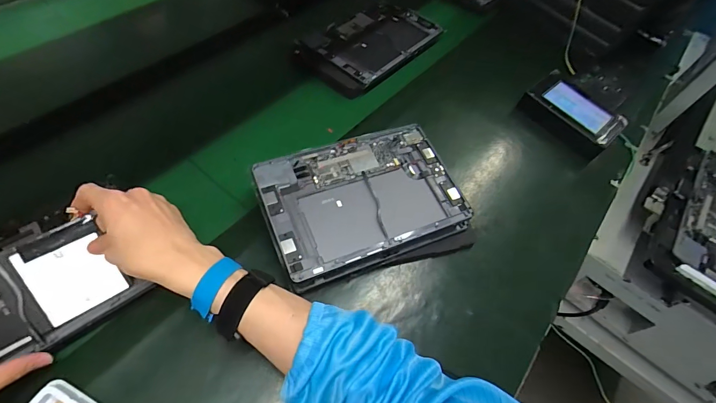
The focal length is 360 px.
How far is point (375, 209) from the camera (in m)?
0.472
